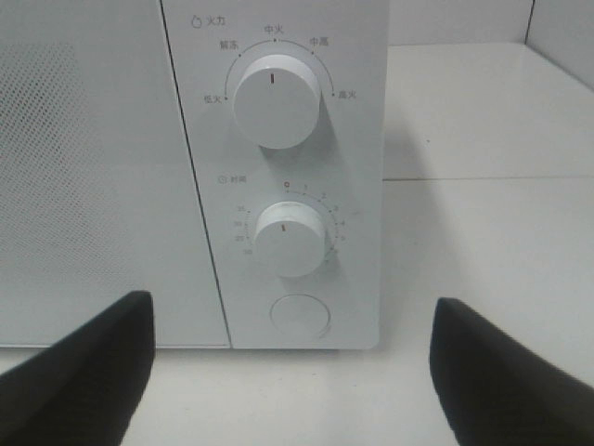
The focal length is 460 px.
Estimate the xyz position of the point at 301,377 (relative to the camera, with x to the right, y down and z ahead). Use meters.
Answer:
(0.002, 0.106, 0.289)

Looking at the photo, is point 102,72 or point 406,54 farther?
point 406,54

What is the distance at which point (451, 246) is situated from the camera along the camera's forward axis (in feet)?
1.286

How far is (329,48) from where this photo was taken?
0.643ft

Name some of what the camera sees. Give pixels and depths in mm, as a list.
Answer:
- timer knob (290, 235): 226 mm

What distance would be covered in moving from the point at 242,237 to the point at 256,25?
0.107m

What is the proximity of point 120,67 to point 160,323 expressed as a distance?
155 millimetres

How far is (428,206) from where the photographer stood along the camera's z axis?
446mm

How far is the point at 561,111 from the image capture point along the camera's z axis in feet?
2.033

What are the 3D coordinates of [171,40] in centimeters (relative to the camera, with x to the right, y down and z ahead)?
(-5.4, -7.1, 19.9)

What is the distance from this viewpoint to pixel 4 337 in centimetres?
30.0

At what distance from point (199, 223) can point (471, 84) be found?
2.063ft

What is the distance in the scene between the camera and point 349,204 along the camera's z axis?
0.766 feet

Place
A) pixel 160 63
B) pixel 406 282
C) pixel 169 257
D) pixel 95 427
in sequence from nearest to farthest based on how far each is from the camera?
1. pixel 95 427
2. pixel 160 63
3. pixel 169 257
4. pixel 406 282

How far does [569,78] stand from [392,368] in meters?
0.642

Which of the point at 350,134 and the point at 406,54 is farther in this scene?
the point at 406,54

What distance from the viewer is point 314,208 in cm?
23.5

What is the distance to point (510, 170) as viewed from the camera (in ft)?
1.631
